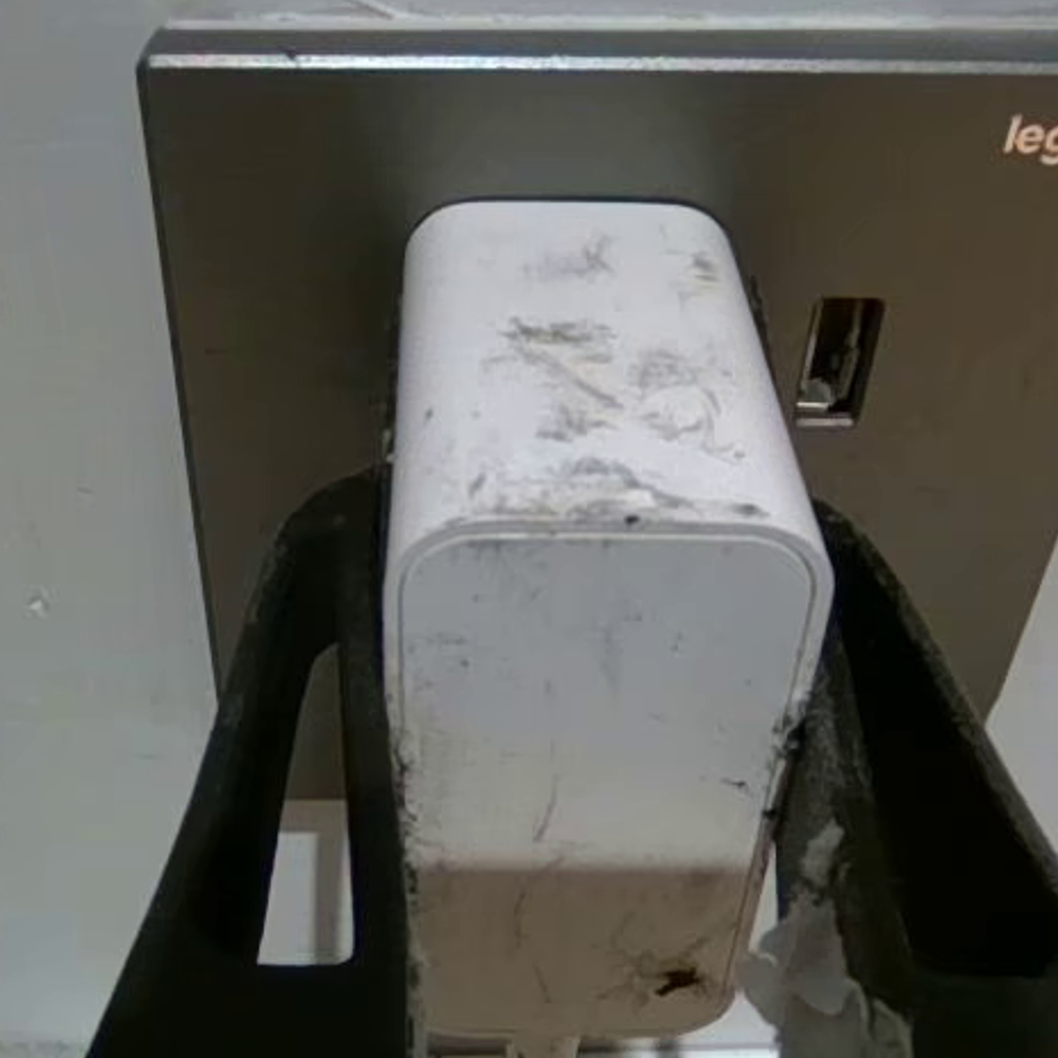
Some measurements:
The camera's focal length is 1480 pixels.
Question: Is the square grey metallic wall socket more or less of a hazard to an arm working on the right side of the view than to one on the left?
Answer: more

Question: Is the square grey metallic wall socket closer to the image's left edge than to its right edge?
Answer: no

